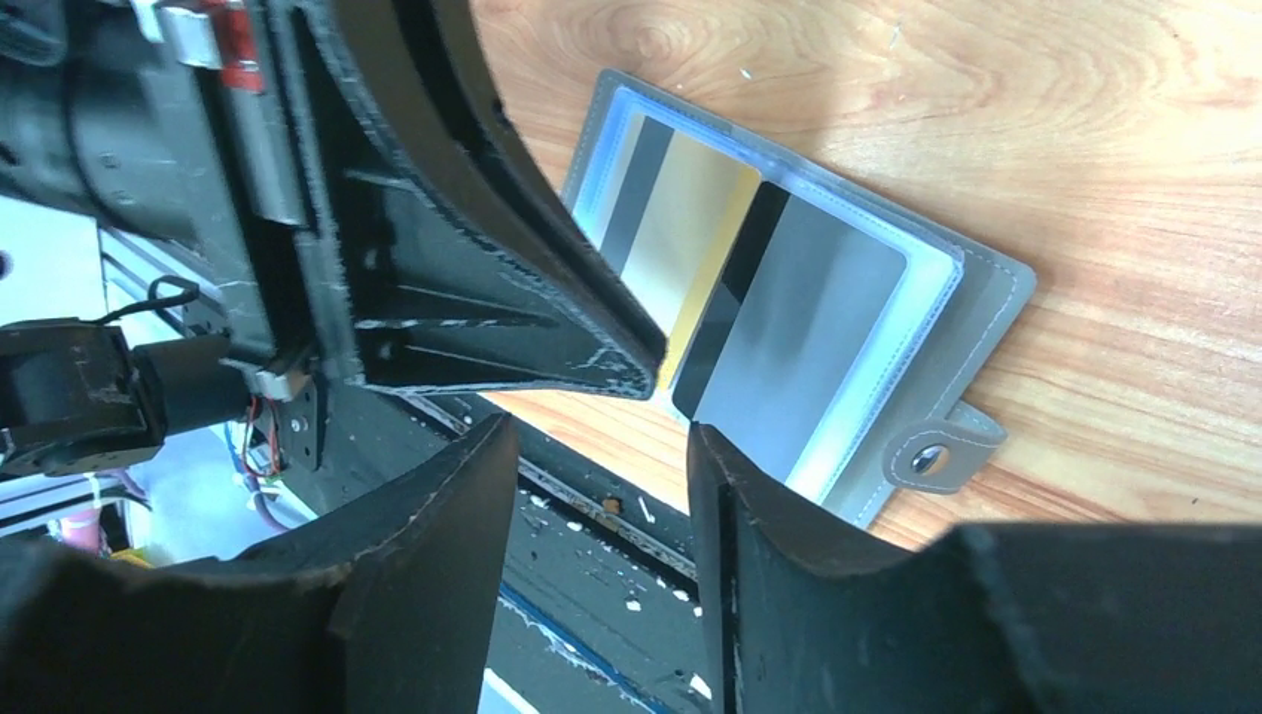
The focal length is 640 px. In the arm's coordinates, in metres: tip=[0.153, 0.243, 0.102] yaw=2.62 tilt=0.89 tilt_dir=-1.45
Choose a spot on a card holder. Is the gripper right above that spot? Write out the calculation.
Card holder: pixel (834, 308)
Spot straight below the gripper: (746, 368)
Gap right in the image ≈ 0.029 m
Gap up in the image ≈ 0.022 m
Image right, in the arm's axes = (cos(yaw), sin(yaw)) = (cos(2.62), sin(2.62)) = (-0.867, 0.498)
Image up, in the arm's axes = (-sin(yaw), cos(yaw)) = (-0.498, -0.867)
Move = gap right · image right + gap up · image up = 0.029 · (-0.867, 0.498) + 0.022 · (-0.498, -0.867) = (-0.036, -0.005) m
New position = tip + move = (0.153, 0.243) + (-0.036, -0.005) = (0.117, 0.238) m
Distance to move = √((-0.036)² + (-0.005)²) = 0.036 m
Lined up (within 0.02 m)? 0.036 ≥ 0.02, so no
